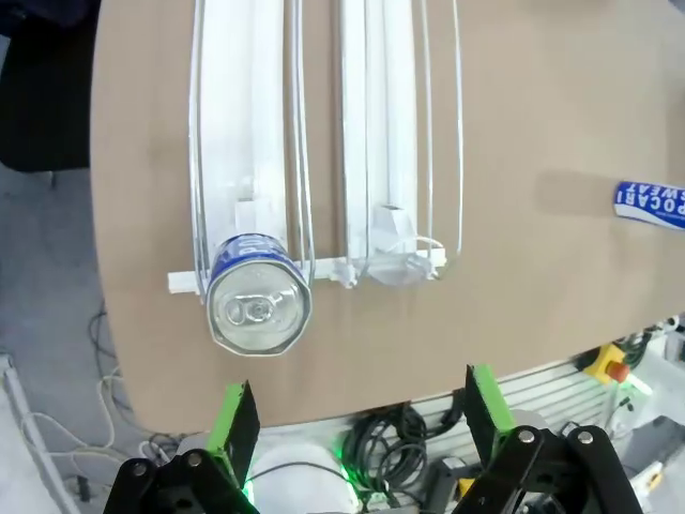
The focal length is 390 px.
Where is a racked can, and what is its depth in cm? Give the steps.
Location: (258, 293)
Endpoints: (208, 294), (310, 294)
Apparent size = 310 − 208 = 102 px
Actual size ≈ 5.0 cm
Distance = focal length × actual size / apparent size = 390 × 5.0 / 102 = 19.1 cm
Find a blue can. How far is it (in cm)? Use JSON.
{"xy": [655, 203], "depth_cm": 36.1}
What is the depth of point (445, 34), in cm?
30.8
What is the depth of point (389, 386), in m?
0.385
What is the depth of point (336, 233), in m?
0.326
